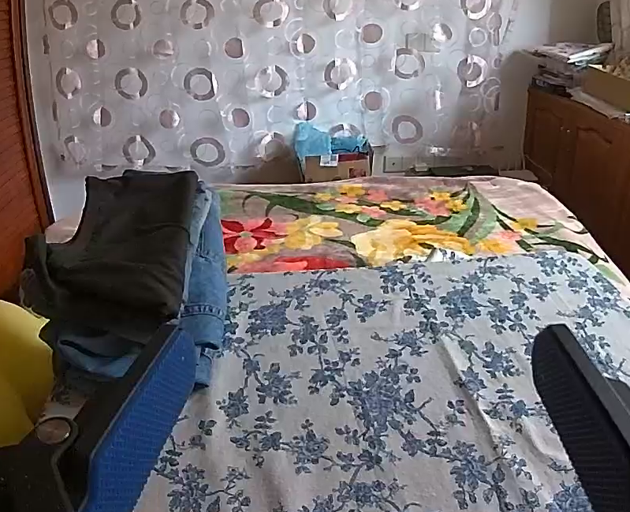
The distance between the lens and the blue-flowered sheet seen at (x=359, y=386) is 42.2 cm.
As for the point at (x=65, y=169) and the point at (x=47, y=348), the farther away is the point at (x=65, y=169).
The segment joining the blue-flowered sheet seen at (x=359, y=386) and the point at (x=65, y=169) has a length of 208.3 cm.
